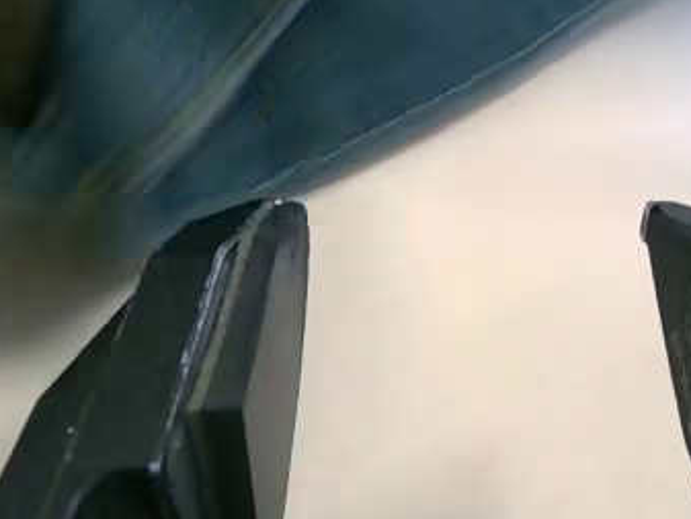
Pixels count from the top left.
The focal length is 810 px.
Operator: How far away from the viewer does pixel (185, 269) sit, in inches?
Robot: 2.8 in
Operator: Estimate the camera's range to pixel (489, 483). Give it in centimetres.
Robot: 12.4 cm
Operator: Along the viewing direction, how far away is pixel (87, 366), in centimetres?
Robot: 6.3 cm
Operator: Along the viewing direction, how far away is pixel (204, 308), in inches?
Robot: 2.6 in
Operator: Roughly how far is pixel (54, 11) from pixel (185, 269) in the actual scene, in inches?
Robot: 1.8 in
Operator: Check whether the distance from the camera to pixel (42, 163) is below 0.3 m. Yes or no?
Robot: Yes
